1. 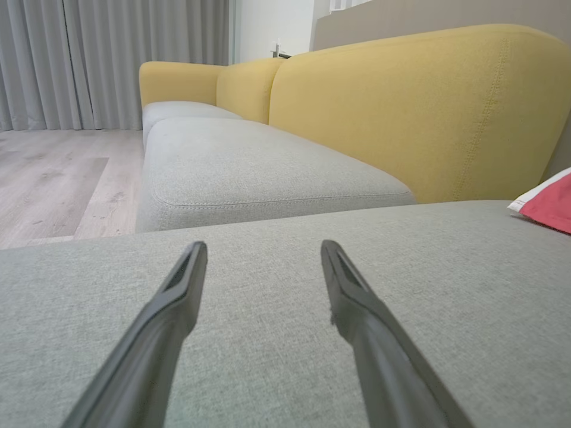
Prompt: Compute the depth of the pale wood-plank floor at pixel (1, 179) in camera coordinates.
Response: Around 137.1 cm.

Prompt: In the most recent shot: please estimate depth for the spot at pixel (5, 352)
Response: It's roughly 12.4 cm from the lens.

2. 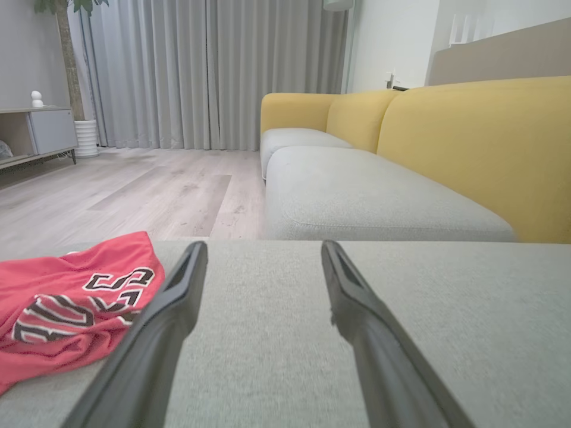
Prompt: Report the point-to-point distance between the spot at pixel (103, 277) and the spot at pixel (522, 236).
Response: ~89.8 cm

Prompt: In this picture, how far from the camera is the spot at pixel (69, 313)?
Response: Looks like 21.5 cm.

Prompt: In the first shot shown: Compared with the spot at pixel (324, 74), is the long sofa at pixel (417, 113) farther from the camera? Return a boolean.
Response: false

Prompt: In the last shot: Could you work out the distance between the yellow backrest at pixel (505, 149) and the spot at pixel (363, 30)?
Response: Around 255.0 cm, point to point.

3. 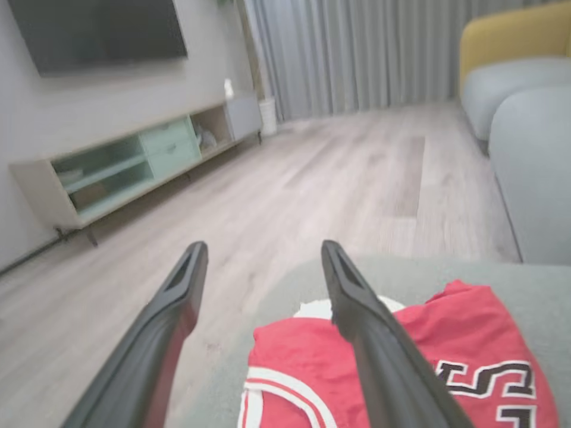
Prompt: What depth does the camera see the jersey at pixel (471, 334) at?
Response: Somewhere near 21.7 cm.

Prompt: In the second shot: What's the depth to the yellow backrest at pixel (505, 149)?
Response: Roughly 81.3 cm.

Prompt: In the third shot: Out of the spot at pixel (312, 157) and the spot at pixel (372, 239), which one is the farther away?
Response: The spot at pixel (312, 157) is the more distant one.

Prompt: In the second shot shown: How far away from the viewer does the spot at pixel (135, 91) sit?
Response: Depth: 330.9 cm.

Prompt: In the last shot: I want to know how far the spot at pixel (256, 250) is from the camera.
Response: 117.0 cm.

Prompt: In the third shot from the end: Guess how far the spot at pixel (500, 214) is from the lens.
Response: Somewhere near 40.5 cm.

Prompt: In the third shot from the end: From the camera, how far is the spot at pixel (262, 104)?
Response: 157.6 cm from the camera.

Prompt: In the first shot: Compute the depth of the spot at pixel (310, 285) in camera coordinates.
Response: The spot at pixel (310, 285) sits about 19.7 cm away.

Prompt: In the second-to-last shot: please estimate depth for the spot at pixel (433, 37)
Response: 170.8 cm.

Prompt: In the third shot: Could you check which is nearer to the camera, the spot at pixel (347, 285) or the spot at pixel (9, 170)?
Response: The spot at pixel (347, 285) is nearer.

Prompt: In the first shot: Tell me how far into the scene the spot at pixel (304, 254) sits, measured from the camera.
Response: Estimated at 23.8 cm.

